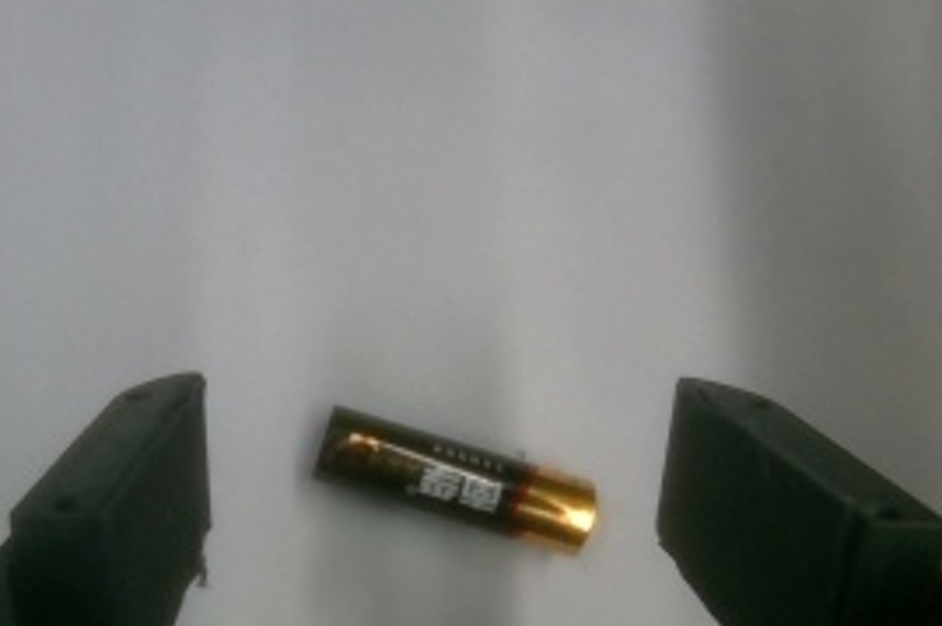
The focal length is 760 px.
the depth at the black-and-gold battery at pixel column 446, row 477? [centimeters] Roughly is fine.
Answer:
It's 13 centimeters away.
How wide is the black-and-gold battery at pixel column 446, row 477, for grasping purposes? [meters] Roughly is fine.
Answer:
Maybe 0.01 meters.
